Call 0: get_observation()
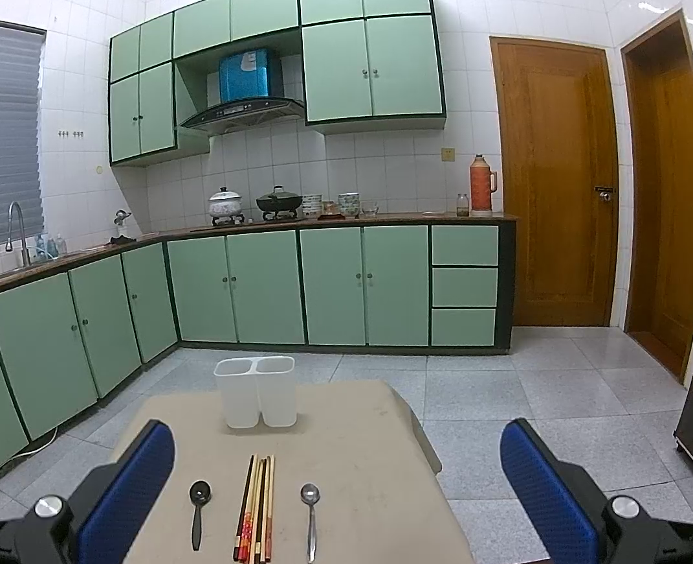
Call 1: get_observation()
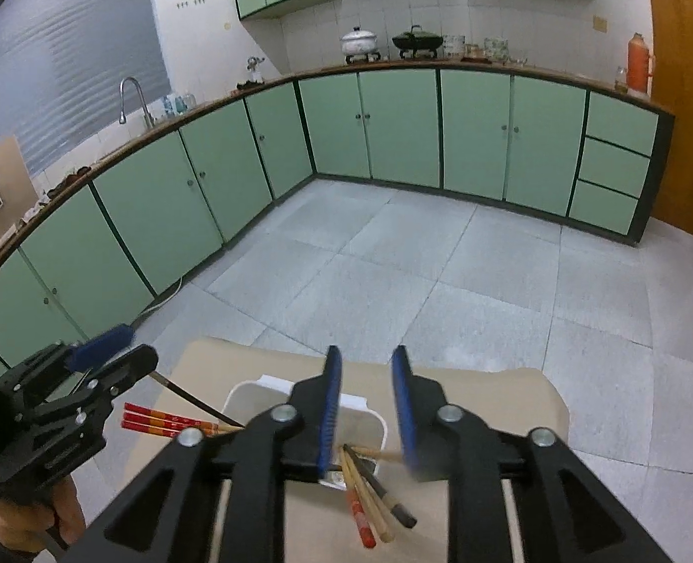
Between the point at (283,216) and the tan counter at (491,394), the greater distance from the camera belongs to the point at (283,216).
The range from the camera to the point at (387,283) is four feet.
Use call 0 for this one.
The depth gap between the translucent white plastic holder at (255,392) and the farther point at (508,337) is five feet.
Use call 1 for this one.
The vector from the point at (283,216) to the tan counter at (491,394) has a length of five feet.
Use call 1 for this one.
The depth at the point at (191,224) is five feet.
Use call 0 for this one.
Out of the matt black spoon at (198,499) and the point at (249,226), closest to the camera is the matt black spoon at (198,499).
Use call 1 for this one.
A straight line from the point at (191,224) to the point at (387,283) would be three feet long.
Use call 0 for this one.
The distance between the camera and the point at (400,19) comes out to six feet.
